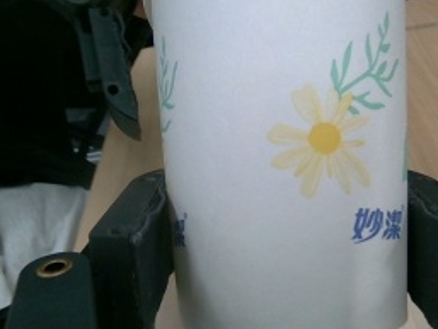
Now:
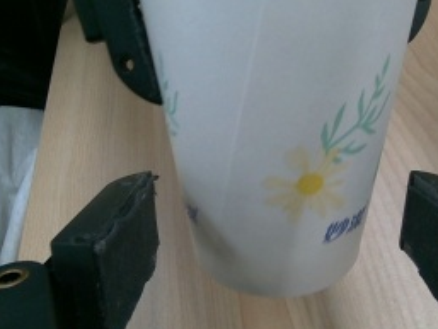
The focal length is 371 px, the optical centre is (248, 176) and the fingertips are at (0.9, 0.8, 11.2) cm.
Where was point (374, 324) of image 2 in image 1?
out of view
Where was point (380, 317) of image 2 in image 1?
out of view
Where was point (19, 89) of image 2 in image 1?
[49, 168]
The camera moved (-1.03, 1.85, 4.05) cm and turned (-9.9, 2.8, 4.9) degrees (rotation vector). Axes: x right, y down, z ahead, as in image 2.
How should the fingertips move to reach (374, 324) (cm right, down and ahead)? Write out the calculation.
In image 1: out of view, so can't triangulate
Estimated depth ≈ 15.8 cm
Right of the camera = (x - centre x) * depth / focal length = (374 - 248) * 15.8 / 371 = 5.4 cm
Down from the camera = (y - centre y) * depth / focal length = (324 - 176) * 15.8 / 371 = 6.3 cm
From the fingertips = (right, down, depth) - fingertips = (5.4, 6.3, 15.8) - (0.9, 0.8, 11.2) = (4.5, 5.5, 4.6) cm
Between the fingers? no
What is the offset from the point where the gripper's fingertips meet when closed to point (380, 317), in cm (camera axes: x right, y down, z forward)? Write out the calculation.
In image 1: out of view, so can't triangulate
Estimated depth ≈ 15.9 cm
Right of the camera = (x - centre x) * depth / focal length = (380 - 248) * 15.9 / 371 = 5.7 cm
Down from the camera = (y - centre y) * depth / focal length = (317 - 176) * 15.9 / 371 = 6.0 cm
From the fingertips = (right, down, depth) - fingertips = (5.7, 6.0, 15.9) - (0.9, 0.8, 11.2) = (4.8, 5.2, 4.7) cm
Between the fingers? no
